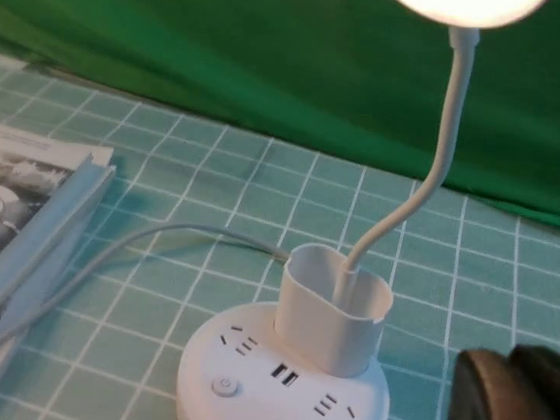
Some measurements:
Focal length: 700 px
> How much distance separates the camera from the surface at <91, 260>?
51.7 cm.
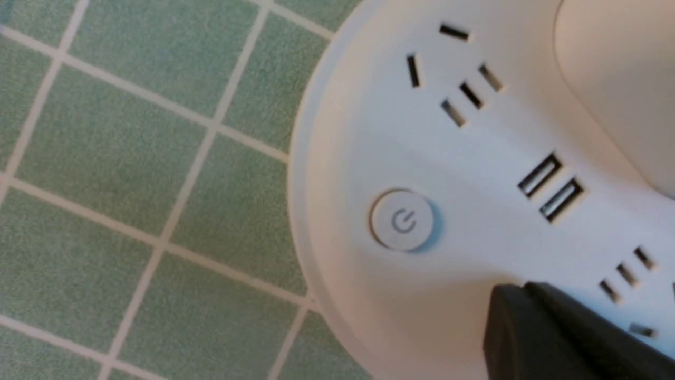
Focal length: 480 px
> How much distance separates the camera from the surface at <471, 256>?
12.1 cm.
